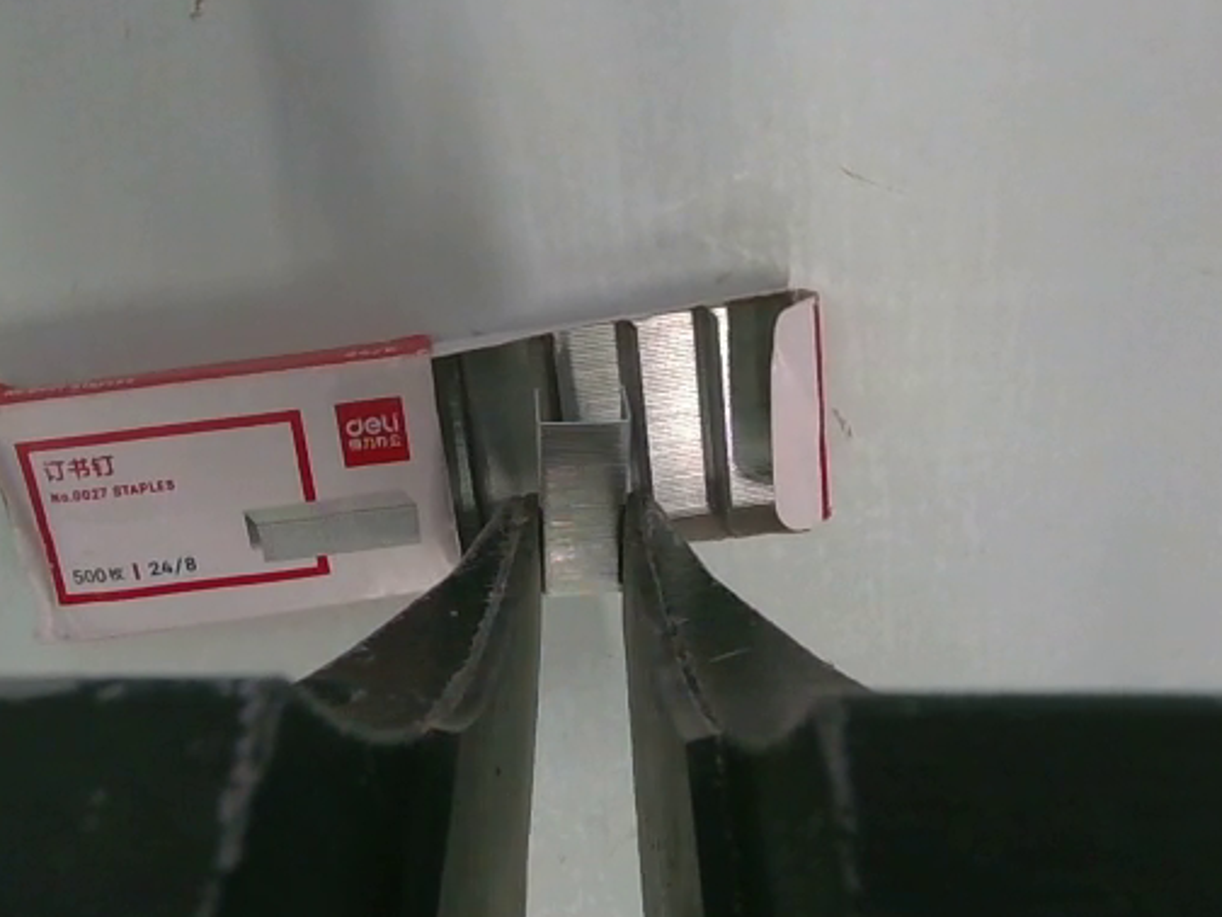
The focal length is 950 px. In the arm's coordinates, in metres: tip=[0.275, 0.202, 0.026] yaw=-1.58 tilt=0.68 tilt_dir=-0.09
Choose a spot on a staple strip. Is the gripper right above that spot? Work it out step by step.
Staple strip: pixel (583, 464)
Spot straight below the gripper: (583, 522)
Offset right in the picture ≈ 0.000 m
Offset up in the picture ≈ 0.011 m
Picture right, in the arm's axes = (cos(yaw), sin(yaw)) = (cos(-1.58), sin(-1.58)) = (-0.009, -1.000)
Picture up, in the arm's axes = (-sin(yaw), cos(yaw)) = (1.000, -0.009)
Move = offset right · picture right + offset up · picture up = 0.000 · (-0.009, -1.000) + 0.011 · (1.000, -0.009) = (0.011, 0.000) m
New position = tip + move = (0.275, 0.202) + (0.011, 0.000) = (0.286, 0.202) m
Length of the move = √(0.011² + 0.000²) = 0.011 m
Lined up (within 0.02 m)? 0.011 < 0.02, so yes
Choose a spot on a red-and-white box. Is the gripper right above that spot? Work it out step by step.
Red-and-white box: pixel (192, 505)
Spot straight below the gripper: (583, 522)
Offset right in the picture ≈ -0.059 m
Offset up in the picture ≈ 0.005 m
Picture right, in the arm's axes = (cos(yaw), sin(yaw)) = (cos(-1.58), sin(-1.58)) = (-0.009, -1.000)
Picture up, in the arm's axes = (-sin(yaw), cos(yaw)) = (1.000, -0.009)
Move = offset right · picture right + offset up · picture up = -0.059 · (-0.009, -1.000) + 0.005 · (1.000, -0.009) = (0.006, 0.059) m
New position = tip + move = (0.275, 0.202) + (0.006, 0.059) = (0.281, 0.261) m
Length of the move = √(0.006² + 0.059²) = 0.059 m
Lined up (within 0.02 m)? 0.059 ≥ 0.02, so no
